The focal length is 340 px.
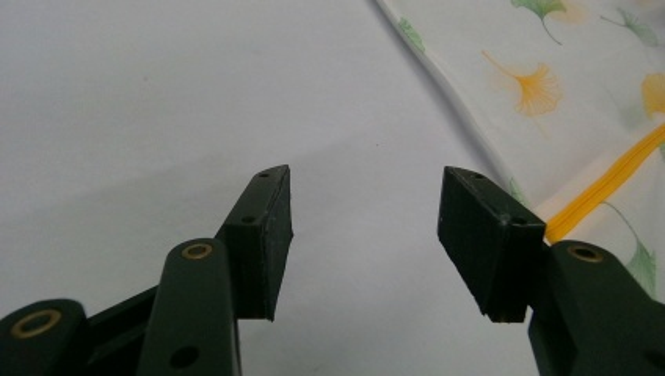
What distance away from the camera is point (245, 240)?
0.073 metres

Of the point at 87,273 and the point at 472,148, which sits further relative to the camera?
the point at 472,148

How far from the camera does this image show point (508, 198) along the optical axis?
0.272 ft

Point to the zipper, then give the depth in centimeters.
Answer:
[603, 188], 21.7 centimeters

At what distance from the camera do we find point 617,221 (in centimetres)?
21.1

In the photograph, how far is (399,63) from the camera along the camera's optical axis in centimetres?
20.6

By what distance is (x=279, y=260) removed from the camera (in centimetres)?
8.8

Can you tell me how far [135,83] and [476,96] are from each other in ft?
0.627

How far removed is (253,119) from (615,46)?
30.8 cm

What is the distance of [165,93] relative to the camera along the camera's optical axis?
6.21 inches

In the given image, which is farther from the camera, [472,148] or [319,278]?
[472,148]

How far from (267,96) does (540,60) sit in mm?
204

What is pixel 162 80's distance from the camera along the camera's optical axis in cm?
15.9

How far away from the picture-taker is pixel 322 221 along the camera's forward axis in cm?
15.8

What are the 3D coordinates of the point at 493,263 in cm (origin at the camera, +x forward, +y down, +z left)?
(7.6, 1.7, -3.6)

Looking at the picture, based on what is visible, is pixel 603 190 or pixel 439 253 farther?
pixel 603 190

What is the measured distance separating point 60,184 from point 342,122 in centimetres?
12.6

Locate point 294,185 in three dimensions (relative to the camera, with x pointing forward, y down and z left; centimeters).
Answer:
(16.0, -0.1, 1.8)
